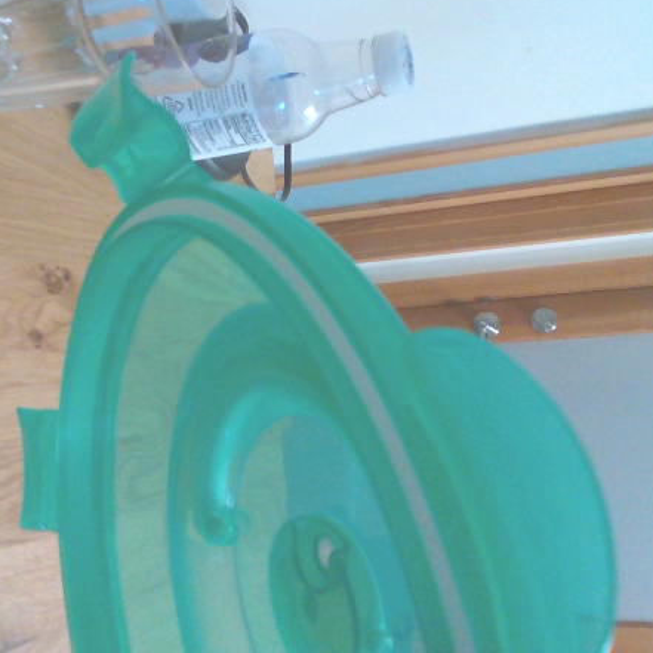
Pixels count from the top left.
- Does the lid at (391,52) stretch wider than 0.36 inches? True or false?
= True.
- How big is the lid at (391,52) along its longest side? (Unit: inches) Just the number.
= 1.3
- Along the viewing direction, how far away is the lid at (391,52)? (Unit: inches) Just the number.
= 19.6
